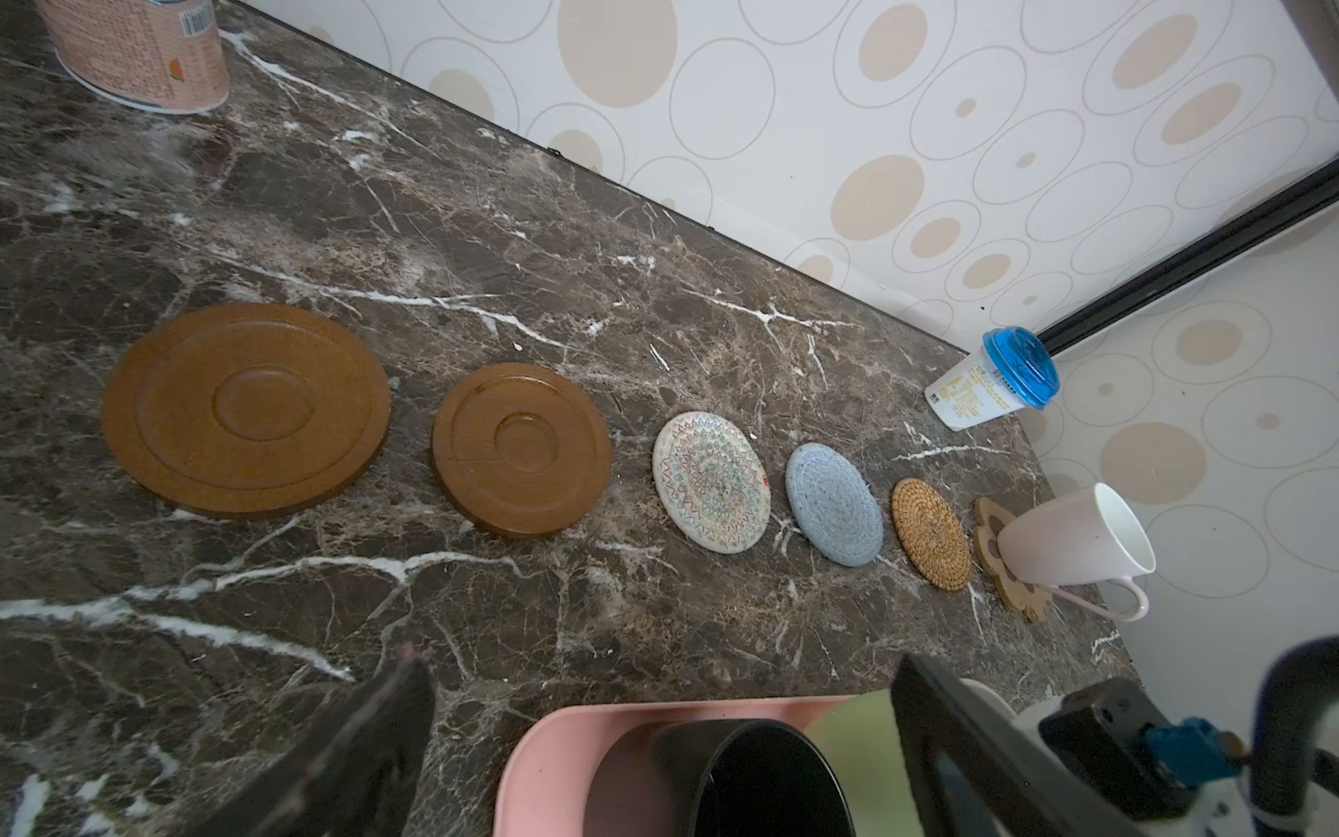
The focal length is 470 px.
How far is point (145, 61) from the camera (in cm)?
26.0
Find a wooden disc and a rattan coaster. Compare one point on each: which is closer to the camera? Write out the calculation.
Wooden disc: at (248, 393), depth ~ 23.1 cm
Rattan coaster: at (932, 536), depth ~ 46.4 cm
Depths: 23.1 < 46.4
Closer to the camera: wooden disc
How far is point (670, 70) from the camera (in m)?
0.437
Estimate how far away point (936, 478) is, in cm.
52.7
